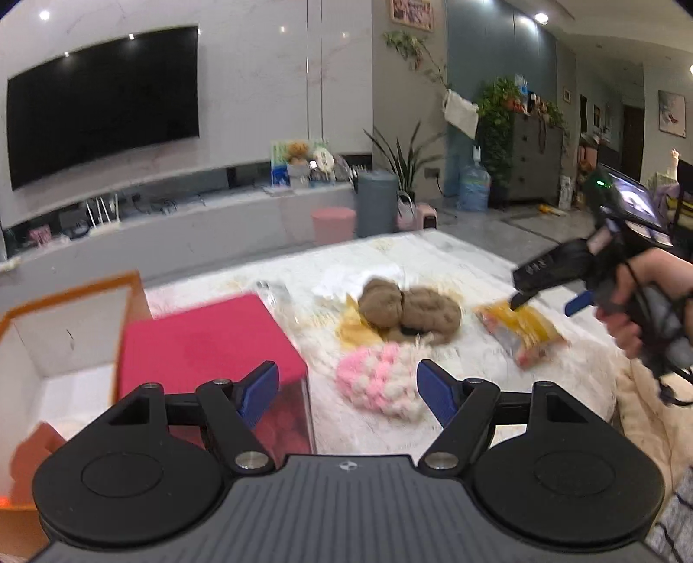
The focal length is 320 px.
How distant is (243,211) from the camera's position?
1.616 m

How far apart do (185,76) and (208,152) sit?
0.484 metres

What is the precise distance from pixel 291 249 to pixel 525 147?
7.765 feet

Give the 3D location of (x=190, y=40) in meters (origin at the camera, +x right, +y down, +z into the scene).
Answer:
(-0.821, -1.311, 1.169)

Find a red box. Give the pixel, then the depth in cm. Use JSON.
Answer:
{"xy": [204, 347], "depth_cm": 19.4}

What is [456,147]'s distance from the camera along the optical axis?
2.465 m

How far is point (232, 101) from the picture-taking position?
1.537 metres

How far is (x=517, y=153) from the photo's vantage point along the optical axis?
96.51 inches

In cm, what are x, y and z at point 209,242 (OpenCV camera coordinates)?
(-71.8, -24.7, 158.5)

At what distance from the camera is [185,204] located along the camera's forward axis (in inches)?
62.96

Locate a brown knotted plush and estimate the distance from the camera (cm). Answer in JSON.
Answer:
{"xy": [412, 309], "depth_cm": 37.4}

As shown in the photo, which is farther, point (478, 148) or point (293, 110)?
point (478, 148)

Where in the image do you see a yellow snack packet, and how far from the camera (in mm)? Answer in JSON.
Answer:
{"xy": [520, 331], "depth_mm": 342}

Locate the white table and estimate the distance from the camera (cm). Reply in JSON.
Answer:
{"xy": [438, 260], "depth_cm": 61.5}

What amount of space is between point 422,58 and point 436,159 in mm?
850

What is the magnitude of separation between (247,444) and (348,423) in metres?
0.228

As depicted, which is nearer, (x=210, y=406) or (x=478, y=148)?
(x=210, y=406)

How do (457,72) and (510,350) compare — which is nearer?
(510,350)

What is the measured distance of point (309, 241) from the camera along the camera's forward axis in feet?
6.160

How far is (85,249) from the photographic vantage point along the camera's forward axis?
48.34 inches

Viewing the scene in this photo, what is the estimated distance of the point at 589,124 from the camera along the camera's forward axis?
3.543m
